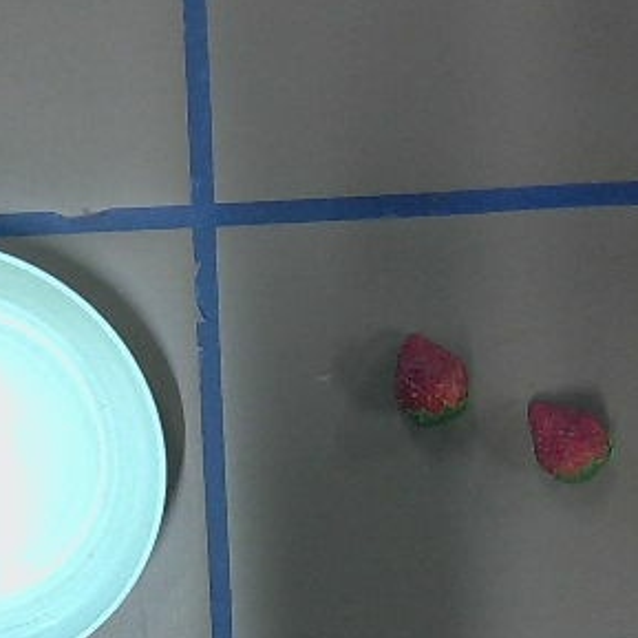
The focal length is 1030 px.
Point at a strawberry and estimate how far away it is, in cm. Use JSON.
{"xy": [431, 376], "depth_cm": 43.1}
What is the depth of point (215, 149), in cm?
43.7
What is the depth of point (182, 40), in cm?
42.7
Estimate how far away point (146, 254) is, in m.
0.447
